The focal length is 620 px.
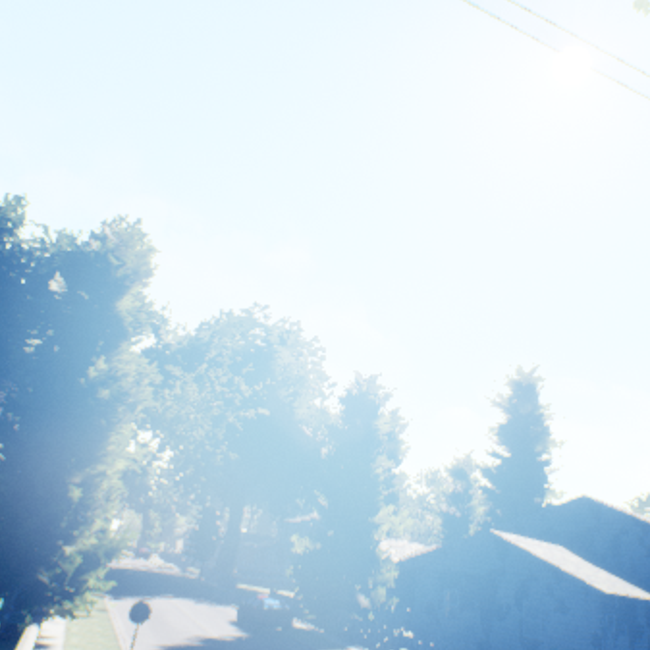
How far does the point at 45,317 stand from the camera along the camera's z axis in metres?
25.5

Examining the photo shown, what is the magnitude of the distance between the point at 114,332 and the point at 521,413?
47.1m

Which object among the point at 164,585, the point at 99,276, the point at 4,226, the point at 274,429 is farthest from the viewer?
the point at 274,429

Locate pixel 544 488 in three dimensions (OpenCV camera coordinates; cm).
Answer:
(2202, 1626, 5953)

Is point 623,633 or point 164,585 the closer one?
point 623,633

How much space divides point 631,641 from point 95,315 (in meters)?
29.5

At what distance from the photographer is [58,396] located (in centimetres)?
2337

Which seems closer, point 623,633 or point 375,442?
point 623,633

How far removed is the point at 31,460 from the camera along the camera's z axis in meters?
24.0

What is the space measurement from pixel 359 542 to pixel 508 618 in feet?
31.5

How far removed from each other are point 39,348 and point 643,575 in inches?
1348

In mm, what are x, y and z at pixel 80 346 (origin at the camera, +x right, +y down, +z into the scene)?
(-9291, 820, 24726)

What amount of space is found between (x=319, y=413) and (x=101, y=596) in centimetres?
3898

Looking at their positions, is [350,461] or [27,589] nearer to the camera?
[27,589]

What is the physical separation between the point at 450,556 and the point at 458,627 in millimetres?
3563

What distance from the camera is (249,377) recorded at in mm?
68668

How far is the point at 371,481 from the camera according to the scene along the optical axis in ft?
125

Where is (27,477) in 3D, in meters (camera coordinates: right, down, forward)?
(-10.38, 5.40, 22.91)

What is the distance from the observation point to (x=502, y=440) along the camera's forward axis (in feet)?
202

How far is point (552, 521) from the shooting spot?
40.2 meters

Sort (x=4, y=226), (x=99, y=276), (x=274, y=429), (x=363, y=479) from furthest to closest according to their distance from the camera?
(x=274, y=429), (x=4, y=226), (x=363, y=479), (x=99, y=276)

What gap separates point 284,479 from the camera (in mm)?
69712

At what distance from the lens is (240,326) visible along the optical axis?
70767 millimetres
